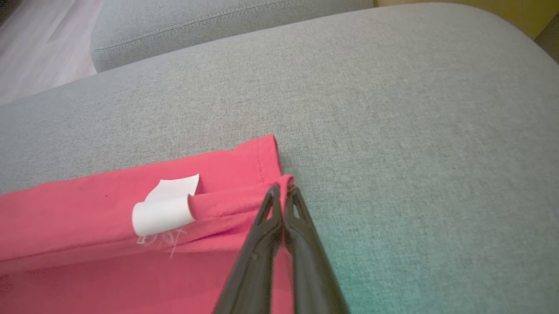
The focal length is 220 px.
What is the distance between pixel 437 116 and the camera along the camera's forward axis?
0.532ft

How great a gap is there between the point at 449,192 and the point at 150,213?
17.3cm

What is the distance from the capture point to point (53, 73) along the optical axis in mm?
1025

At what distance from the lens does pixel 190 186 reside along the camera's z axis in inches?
5.37

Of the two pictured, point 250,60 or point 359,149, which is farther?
point 250,60

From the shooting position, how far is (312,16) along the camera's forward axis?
0.350 meters

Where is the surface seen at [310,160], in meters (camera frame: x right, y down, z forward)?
(0.023, -0.010, 0.158)

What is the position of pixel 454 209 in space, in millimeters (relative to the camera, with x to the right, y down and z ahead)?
(110, 22, 133)

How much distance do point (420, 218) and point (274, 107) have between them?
137mm

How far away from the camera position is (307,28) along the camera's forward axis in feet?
0.825

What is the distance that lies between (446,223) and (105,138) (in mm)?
283

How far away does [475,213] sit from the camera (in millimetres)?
131

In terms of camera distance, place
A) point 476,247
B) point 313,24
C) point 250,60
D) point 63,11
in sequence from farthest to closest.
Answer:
1. point 63,11
2. point 313,24
3. point 250,60
4. point 476,247

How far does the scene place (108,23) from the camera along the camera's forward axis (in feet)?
1.253

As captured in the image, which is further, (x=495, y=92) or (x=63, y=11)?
(x=63, y=11)

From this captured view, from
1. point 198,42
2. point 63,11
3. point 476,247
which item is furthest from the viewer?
point 63,11

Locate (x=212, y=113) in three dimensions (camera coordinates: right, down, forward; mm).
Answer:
(-61, -55, 192)

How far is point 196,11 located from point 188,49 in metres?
0.144

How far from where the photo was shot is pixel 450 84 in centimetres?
17.5

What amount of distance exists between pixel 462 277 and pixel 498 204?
55 millimetres

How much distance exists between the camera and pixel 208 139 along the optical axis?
0.179 m

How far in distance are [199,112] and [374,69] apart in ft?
0.536

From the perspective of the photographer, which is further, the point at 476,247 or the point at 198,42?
the point at 198,42
